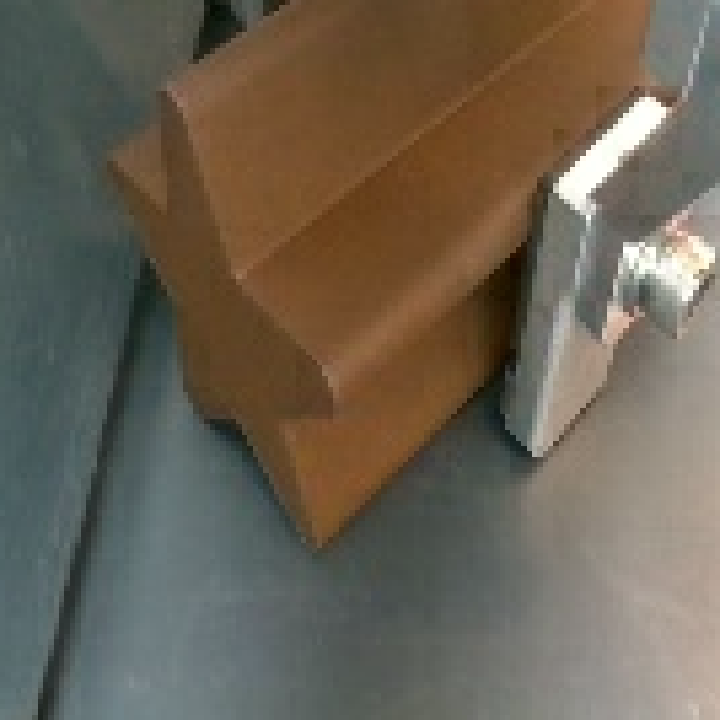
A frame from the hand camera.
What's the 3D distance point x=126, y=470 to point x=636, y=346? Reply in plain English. roughly 88 mm
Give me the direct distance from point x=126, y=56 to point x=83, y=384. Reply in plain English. approx 57 mm
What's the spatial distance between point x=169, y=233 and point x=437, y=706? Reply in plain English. Around 66 mm, point to point.
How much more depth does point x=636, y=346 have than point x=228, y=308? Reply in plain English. The gap is 26 mm.
